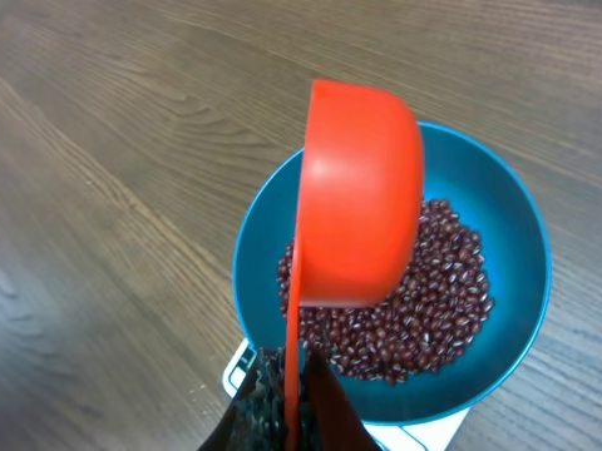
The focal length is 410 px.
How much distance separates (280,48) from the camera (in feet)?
1.45

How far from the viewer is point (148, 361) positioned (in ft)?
1.16

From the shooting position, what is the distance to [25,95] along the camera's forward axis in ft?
1.88

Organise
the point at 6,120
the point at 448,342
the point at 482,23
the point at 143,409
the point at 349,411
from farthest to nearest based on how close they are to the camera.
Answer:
1. the point at 6,120
2. the point at 482,23
3. the point at 143,409
4. the point at 448,342
5. the point at 349,411

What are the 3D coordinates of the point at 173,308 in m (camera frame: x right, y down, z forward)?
(-0.114, 0.075, 0.365)

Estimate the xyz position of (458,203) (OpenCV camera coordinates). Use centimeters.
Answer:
(10.2, -1.4, 26.2)

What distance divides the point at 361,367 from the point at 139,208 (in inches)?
11.36

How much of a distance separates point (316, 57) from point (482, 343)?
319 millimetres

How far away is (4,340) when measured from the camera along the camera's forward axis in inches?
16.47

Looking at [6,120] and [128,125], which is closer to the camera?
[128,125]

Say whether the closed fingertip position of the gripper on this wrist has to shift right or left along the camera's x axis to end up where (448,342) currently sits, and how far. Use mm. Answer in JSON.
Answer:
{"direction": "right", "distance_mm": 86}

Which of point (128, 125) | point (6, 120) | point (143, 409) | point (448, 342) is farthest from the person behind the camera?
point (6, 120)

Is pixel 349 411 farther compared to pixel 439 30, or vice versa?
pixel 439 30

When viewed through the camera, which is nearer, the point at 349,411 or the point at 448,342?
the point at 349,411

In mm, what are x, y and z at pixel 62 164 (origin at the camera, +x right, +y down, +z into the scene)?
(-289, -73, 489)

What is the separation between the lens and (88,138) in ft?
1.61

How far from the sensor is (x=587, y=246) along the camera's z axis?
0.909 ft

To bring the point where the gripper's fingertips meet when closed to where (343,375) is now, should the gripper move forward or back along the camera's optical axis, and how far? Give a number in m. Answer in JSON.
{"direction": "forward", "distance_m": 0.153}

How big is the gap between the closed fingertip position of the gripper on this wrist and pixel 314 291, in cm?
2.0

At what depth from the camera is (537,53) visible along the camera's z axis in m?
0.34

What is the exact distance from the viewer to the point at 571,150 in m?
0.30

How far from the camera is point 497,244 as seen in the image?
243 mm

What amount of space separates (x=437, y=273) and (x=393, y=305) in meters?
0.03

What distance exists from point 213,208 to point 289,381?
0.33 metres

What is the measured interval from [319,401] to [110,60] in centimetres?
58.6

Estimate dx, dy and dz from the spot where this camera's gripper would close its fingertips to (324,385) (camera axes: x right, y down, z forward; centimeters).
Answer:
(0.4, -0.5, -2.0)

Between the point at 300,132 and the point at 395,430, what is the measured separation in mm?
264
